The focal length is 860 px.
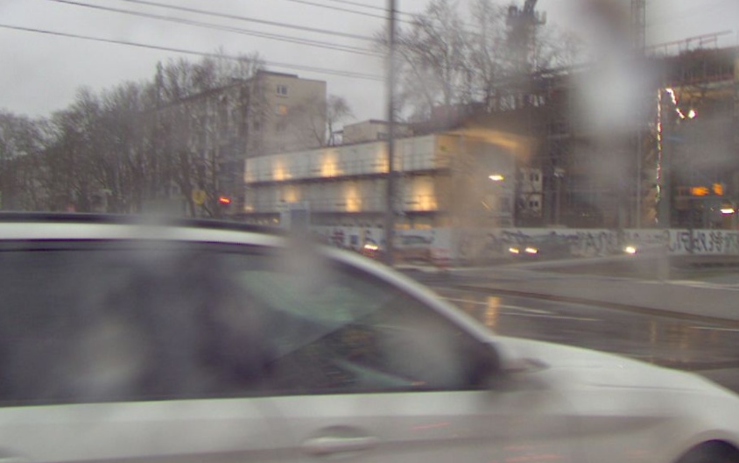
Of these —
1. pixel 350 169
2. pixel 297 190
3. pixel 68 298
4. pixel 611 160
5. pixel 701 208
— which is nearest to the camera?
pixel 68 298

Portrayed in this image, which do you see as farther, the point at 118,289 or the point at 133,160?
the point at 133,160

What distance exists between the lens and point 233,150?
152 ft

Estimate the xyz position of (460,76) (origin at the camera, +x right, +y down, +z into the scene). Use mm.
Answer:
(3123, -5255, 30536)

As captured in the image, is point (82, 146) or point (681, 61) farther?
point (681, 61)

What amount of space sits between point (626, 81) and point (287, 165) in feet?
98.5

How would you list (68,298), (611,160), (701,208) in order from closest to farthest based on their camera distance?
(68,298)
(701,208)
(611,160)

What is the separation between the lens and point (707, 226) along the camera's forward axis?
583 inches

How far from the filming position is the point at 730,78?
14.7m

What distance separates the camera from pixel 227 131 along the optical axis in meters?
47.3

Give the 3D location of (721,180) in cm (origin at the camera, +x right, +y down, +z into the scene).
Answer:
(585, -82, 1476)

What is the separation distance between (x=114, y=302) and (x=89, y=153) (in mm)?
52874

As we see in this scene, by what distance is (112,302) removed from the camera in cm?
237

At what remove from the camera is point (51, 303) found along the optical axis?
2.28m

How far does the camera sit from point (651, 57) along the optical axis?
240 feet

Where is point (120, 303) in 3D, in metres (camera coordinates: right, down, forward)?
(-0.65, 0.18, 2.21)

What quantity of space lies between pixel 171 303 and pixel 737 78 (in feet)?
46.2

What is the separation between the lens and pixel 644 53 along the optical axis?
251ft

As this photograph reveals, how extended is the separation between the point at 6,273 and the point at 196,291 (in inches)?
20.1

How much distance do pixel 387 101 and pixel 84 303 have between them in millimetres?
31835

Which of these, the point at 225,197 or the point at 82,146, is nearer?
the point at 225,197

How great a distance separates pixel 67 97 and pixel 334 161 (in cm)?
2607

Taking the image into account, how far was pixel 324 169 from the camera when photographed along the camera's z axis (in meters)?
73.9
